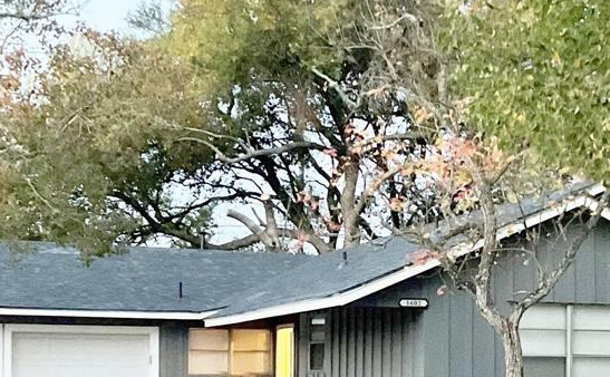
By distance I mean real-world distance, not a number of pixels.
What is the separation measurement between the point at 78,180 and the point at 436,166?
32.7 feet

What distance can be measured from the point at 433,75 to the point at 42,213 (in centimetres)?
600

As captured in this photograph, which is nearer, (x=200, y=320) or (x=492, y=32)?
(x=492, y=32)

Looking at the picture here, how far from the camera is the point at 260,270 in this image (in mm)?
23365

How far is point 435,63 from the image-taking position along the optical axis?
669 inches

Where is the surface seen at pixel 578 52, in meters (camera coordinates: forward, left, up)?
(9.95, -2.22, 1.10)

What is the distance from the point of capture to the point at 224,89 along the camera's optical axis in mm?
31474

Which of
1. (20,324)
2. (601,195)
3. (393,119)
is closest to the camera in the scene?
(601,195)

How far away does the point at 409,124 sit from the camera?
25.6m

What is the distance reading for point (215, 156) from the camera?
107ft

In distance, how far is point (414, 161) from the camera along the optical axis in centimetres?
1475

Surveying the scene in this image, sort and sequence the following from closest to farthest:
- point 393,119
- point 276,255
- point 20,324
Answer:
point 20,324 → point 276,255 → point 393,119

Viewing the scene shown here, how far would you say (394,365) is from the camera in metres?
16.4

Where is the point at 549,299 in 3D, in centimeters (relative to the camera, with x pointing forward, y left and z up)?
(1651, -333, -151)

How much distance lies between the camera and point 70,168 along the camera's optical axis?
21.9 m

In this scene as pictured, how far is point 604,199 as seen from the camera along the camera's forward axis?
1286 centimetres

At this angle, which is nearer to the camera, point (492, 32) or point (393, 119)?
point (492, 32)

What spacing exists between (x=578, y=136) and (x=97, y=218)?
13.9 meters

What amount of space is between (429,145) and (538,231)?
2032mm

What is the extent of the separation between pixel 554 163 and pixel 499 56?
3.62ft

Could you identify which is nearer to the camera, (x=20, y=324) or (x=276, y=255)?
(x=20, y=324)

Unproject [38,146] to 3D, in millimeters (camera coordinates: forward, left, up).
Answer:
(18946, 4134, 646)

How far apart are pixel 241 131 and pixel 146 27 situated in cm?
505
